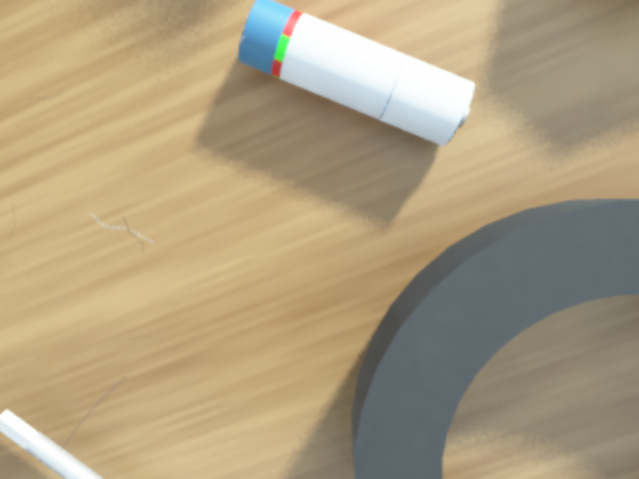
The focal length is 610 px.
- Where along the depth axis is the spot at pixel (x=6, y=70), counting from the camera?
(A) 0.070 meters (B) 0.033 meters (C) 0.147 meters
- (C) 0.147 meters
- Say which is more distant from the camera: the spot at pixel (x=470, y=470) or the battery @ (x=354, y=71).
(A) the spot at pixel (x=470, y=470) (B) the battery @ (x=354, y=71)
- (A) the spot at pixel (x=470, y=470)
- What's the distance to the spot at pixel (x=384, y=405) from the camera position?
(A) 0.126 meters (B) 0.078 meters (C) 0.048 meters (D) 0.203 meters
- (A) 0.126 meters
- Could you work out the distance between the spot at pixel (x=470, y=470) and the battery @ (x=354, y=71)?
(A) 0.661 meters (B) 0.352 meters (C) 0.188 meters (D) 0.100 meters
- (D) 0.100 meters
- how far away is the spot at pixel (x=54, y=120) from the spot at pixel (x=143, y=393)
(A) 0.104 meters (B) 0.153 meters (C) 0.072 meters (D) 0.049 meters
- (C) 0.072 meters
